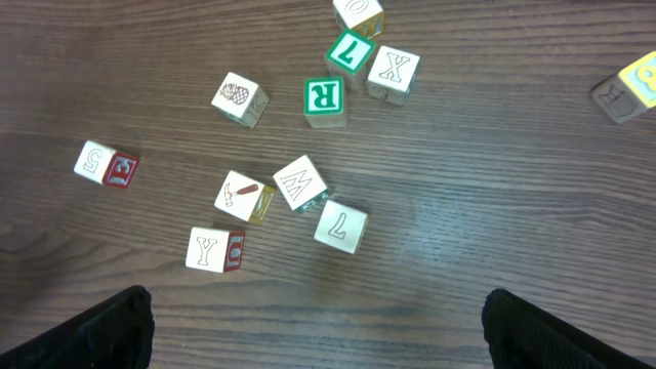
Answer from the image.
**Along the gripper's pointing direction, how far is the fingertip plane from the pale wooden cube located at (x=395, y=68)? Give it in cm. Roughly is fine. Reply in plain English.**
Looks like 18 cm.

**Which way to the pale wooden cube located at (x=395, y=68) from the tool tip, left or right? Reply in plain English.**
The answer is right.

